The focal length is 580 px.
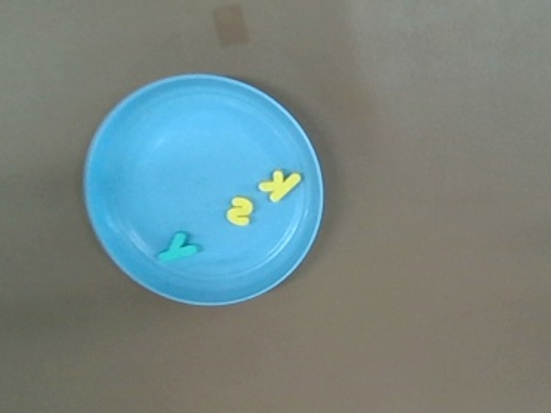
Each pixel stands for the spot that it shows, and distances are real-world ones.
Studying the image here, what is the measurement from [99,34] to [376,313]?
34.2cm

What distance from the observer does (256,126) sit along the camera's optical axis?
0.501 m

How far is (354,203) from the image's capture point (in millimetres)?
521

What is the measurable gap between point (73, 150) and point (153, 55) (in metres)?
0.107

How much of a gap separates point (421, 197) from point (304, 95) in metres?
0.139

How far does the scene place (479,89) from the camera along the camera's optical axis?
1.627 feet

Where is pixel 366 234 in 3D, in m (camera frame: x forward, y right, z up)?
(0.527, 0.085, -0.026)

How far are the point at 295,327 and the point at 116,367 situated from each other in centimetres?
17.8

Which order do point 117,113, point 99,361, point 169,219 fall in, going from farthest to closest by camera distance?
1. point 99,361
2. point 169,219
3. point 117,113

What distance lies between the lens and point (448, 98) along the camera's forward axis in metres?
0.498

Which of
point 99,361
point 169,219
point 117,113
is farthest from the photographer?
point 99,361

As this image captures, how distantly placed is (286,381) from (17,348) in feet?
0.847

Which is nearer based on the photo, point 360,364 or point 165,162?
point 165,162

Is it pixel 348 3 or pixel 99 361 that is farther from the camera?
pixel 99 361

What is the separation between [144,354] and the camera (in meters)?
0.559

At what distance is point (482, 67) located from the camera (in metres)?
0.492

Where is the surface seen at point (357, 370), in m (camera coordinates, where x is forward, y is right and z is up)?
(0.557, 0.082, -0.164)

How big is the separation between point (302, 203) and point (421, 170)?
0.111m

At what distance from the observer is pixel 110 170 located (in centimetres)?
50.4

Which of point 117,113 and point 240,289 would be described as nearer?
point 117,113

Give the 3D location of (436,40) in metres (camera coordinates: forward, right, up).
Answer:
(0.489, 0.137, 0.140)

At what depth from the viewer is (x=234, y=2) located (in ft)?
1.602

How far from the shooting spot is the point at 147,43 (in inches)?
19.59
